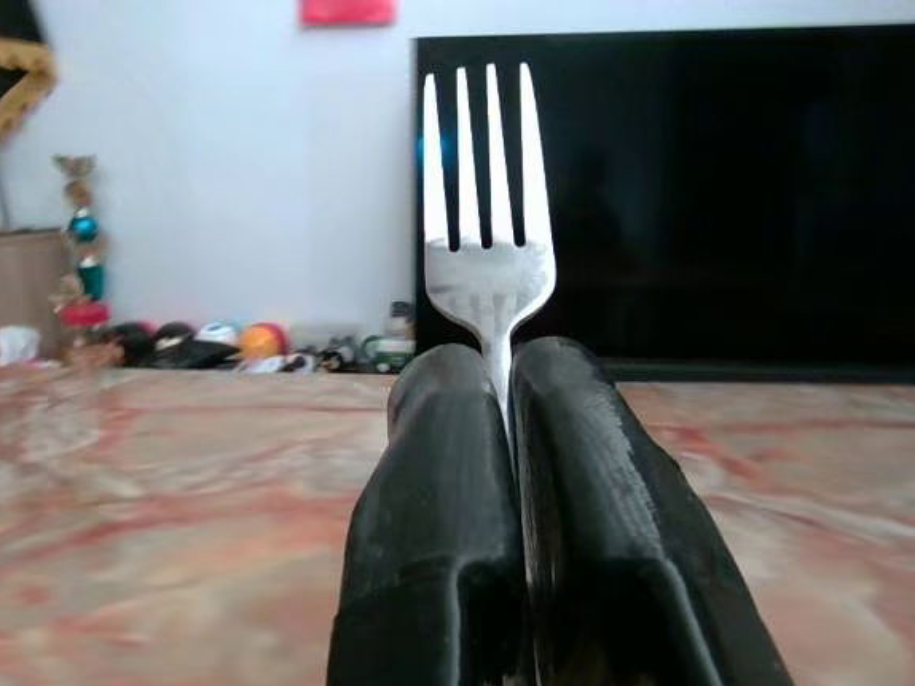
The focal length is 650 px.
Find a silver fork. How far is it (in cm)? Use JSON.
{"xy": [488, 287], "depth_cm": 11.1}
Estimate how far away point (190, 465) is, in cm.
58.7
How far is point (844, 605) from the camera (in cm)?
40.6
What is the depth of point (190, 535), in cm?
46.3
